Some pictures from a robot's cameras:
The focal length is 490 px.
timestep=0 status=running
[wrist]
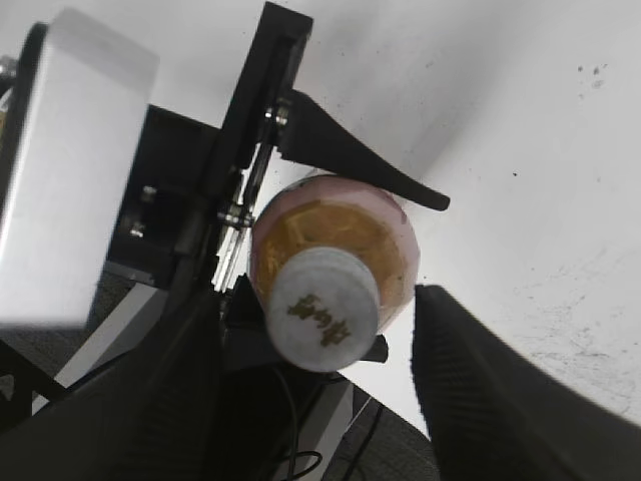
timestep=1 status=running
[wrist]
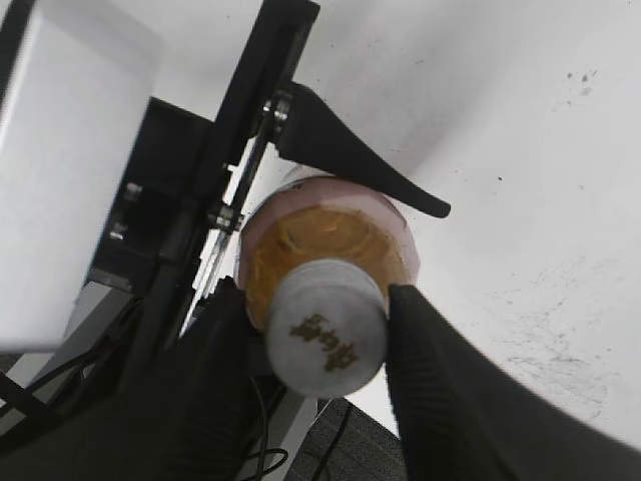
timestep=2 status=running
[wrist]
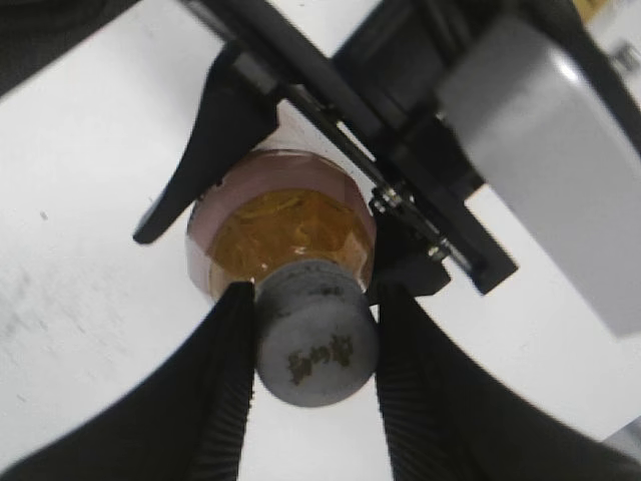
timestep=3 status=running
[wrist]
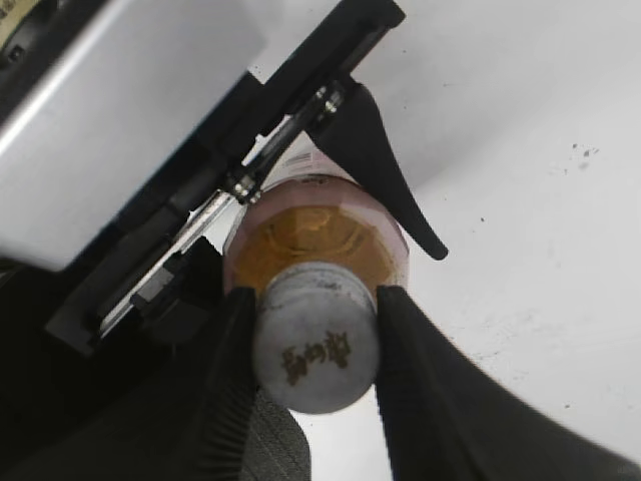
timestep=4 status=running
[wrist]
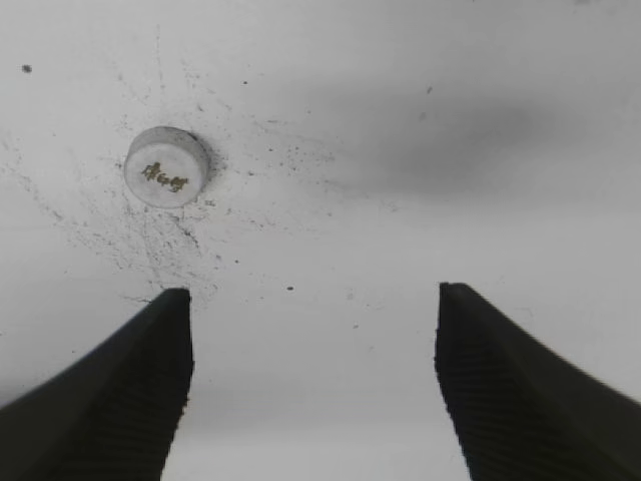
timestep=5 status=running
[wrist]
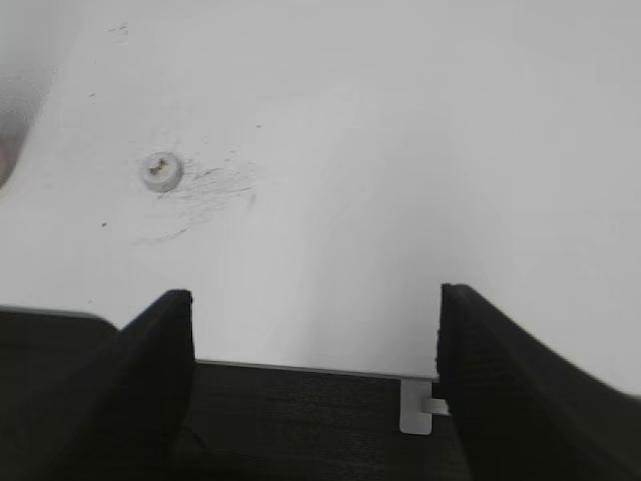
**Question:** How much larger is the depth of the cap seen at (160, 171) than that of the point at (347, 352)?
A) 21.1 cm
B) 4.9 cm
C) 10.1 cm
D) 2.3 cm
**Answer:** B

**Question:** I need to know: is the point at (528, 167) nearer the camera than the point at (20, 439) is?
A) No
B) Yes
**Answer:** A

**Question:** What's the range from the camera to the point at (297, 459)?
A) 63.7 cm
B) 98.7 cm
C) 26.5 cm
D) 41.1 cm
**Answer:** B

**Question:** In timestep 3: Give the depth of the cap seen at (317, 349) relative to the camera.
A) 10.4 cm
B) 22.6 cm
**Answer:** A

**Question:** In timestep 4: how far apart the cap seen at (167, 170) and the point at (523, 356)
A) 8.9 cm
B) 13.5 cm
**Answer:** B

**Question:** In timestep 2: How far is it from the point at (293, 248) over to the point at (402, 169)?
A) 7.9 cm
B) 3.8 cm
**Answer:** B

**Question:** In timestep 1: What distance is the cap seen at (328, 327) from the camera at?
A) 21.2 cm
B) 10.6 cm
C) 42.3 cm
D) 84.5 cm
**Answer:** B

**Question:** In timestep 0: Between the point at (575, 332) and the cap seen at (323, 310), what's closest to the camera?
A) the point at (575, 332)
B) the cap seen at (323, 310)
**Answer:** B

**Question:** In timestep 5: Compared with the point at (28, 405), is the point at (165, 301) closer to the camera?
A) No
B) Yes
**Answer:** A

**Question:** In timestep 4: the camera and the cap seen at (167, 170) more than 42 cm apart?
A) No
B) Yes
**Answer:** A

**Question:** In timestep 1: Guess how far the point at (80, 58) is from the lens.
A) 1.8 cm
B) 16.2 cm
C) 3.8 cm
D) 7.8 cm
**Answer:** D

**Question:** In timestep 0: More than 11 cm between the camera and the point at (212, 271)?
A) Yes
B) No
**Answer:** A

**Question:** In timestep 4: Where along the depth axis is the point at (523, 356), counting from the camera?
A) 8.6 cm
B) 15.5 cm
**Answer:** A

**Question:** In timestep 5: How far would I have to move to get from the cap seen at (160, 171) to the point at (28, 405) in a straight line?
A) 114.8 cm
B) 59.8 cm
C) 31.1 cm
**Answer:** C

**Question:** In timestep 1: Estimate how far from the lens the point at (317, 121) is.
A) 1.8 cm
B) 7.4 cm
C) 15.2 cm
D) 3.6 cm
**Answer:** C

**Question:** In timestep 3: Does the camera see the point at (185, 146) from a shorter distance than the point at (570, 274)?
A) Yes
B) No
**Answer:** A

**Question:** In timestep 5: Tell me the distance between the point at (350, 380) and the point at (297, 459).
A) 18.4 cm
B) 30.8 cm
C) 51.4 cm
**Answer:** A

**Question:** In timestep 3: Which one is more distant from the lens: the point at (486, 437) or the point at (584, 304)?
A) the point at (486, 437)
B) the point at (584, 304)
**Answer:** B

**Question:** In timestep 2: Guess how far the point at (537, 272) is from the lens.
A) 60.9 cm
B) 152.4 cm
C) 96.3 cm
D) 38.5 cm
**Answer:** D

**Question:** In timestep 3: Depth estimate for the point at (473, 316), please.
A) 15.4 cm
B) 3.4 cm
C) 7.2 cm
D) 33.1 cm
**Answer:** D

